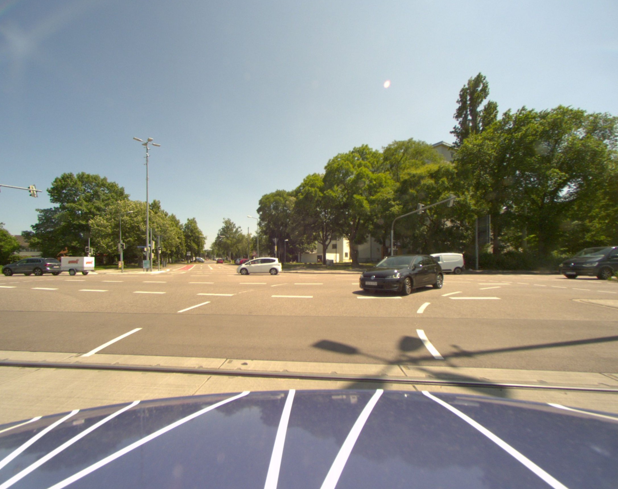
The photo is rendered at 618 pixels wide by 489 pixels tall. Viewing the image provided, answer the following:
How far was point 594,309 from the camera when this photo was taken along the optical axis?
25.6 feet

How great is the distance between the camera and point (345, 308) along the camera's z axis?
785 centimetres

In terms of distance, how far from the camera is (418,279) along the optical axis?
9.76 meters

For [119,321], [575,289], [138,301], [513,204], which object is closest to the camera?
[119,321]

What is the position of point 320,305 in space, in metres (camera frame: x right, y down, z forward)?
(0.35, 2.00, 8.37)

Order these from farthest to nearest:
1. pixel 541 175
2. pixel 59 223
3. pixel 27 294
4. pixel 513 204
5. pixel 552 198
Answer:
pixel 59 223, pixel 513 204, pixel 552 198, pixel 541 175, pixel 27 294

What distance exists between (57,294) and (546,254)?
136 feet

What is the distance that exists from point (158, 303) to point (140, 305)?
1.72 feet

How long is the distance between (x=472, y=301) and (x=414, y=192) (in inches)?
778

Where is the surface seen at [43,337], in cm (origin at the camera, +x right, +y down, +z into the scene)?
(-562, 195, 499)

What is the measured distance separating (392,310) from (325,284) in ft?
22.3

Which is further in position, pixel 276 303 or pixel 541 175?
pixel 541 175

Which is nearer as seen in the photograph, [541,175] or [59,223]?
[541,175]

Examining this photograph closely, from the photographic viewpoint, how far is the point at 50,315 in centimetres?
679

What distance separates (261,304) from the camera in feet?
27.0

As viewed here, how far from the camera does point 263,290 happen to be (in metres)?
11.7

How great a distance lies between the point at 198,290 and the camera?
1165 centimetres

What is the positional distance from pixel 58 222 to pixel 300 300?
6919cm

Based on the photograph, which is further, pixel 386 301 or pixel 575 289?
pixel 575 289

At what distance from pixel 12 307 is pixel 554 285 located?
2250 centimetres

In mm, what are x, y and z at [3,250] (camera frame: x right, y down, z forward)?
(-65678, 1319, 51291)

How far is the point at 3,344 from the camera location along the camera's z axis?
15.1ft

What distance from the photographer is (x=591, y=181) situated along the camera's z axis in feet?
80.4
